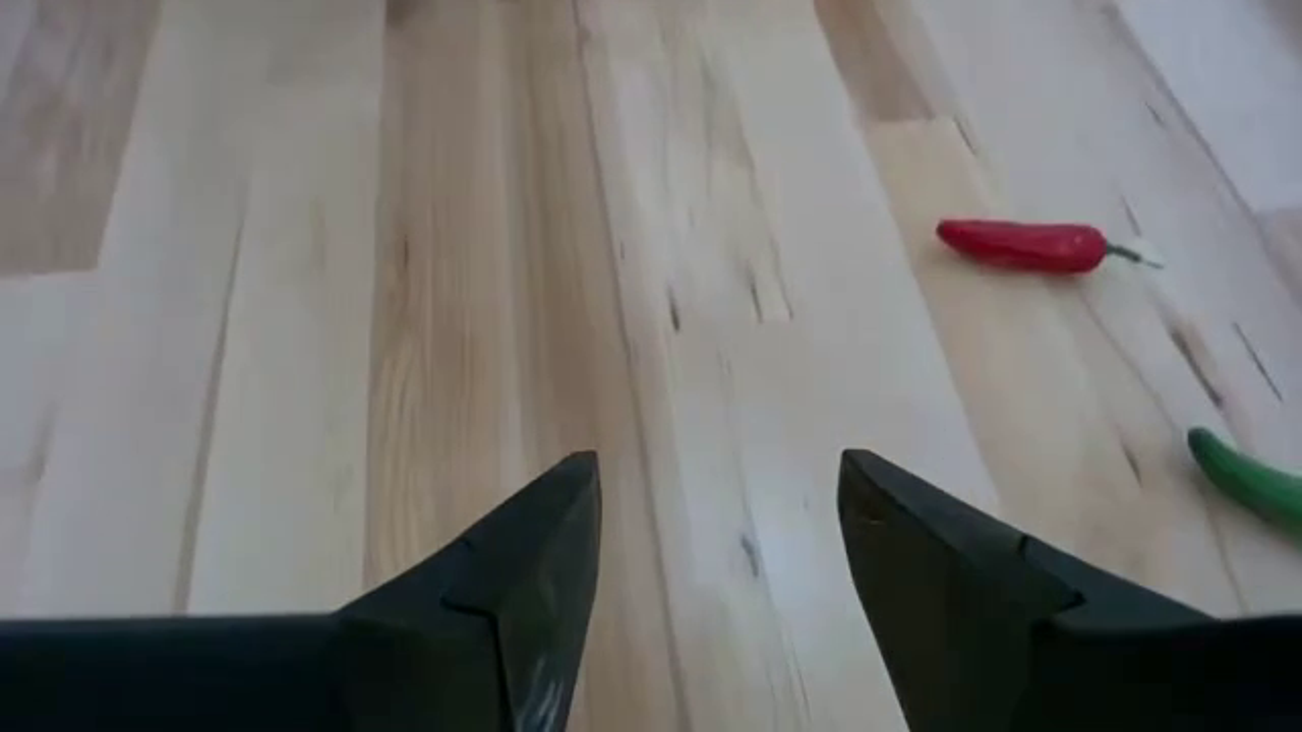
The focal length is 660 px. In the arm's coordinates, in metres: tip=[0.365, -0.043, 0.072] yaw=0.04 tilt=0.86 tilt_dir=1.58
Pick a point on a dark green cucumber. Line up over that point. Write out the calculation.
Dark green cucumber: pixel (1250, 480)
Spot straight below the gripper: (692, 574)
Offset right in the image ≈ 0.154 m
Offset up in the image ≈ 0.024 m
Image right, in the arm's axes = (cos(yaw), sin(yaw)) = (cos(0.04), sin(0.04)) = (0.999, 0.040)
Image up, in the arm's axes = (-sin(yaw), cos(yaw)) = (-0.040, 0.999)
Move = offset right × image right + offset up × image up = 0.154 × (0.999, 0.040) + 0.024 × (-0.040, 0.999) = (0.153, 0.030) m
New position = tip + move = (0.365, -0.043) + (0.153, 0.030) = (0.518, -0.013) m
Length of the move = √(0.153² + 0.030²) = 0.156 m
Lined up before moving (within 0.02 m)? 0.156 ≥ 0.02, so no
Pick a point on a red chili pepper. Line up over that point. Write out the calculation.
Red chili pepper: pixel (1042, 247)
Spot straight below the gripper: (692, 574)
Offset right in the image ≈ 0.114 m
Offset up in the image ≈ 0.101 m
Image right, in the arm's axes = (cos(yaw), sin(yaw)) = (cos(0.04), sin(0.04)) = (0.999, 0.040)
Image up, in the arm's axes = (-sin(yaw), cos(yaw)) = (-0.040, 0.999)
Move = offset right × image right + offset up × image up = 0.114 × (0.999, 0.040) + 0.101 × (-0.040, 0.999) = (0.110, 0.105) m
New position = tip + move = (0.365, -0.043) + (0.110, 0.105) = (0.475, 0.062) m
Length of the move = √(0.110² + 0.105²) = 0.152 m
Lined up before moving (within 0.02 m)? 0.152 ≥ 0.02, so no
